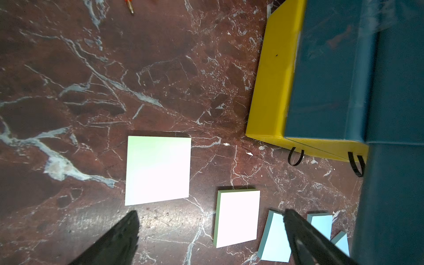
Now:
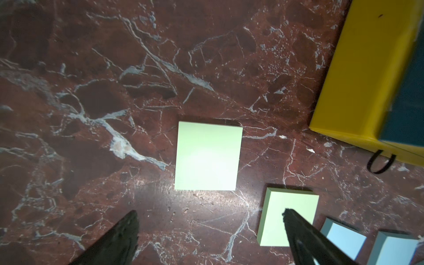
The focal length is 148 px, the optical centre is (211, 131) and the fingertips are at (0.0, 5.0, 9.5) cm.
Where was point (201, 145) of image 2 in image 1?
[152, 157]
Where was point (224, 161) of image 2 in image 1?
[175, 170]
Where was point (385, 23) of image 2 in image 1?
[279, 60]
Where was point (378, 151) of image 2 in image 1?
[292, 148]
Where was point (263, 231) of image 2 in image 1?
[217, 233]
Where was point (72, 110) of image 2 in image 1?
out of view
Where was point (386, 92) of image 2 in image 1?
[284, 104]
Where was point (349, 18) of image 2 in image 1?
[261, 55]
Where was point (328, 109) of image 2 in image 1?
[255, 119]
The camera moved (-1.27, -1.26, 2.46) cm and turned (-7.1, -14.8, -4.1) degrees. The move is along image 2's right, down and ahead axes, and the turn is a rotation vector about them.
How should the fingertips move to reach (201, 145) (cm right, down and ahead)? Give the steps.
In image 1: (152, 157)
Lens distortion: small, but non-square pixels can throw off triangulation
Estimated depth ≈ 17.7 cm
Right of the camera ≈ -1.1 cm
Down from the camera ≈ 1.5 cm
From the fingertips = (right, down, depth) - fingertips = (-1.1, 1.5, 17.7) - (0.0, 5.0, 9.5) = (-1.1, -3.5, 8.2) cm
Between the fingers? no
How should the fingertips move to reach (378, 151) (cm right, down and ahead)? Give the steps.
In image 1: (292, 148)
Lens distortion: small
With the camera's turn undone = (292, 148) rotated by (7.1, 14.8, 4.1) degrees = (349, 139)
Parallax in x = 349 - 378 = -29 px
Pixels from centre = 349 - 211 = 138 px
Depth = (focal length × move right - pixels from centre × move ahead) / parallax = (148 × (-1.27) - 138 × 2.46) / (-29) = (-187.96 - 339.48) / (-29) = -527.44 / (-29) = 18.2 cm
Right of the camera ≈ 20.6 cm
Down from the camera ≈ 2.2 cm
From the fingertips = (right, down, depth) - fingertips = (20.6, 2.2, 18.2) - (0.0, 5.0, 9.5) = (20.6, -2.8, 8.7) cm
Between the fingers? no
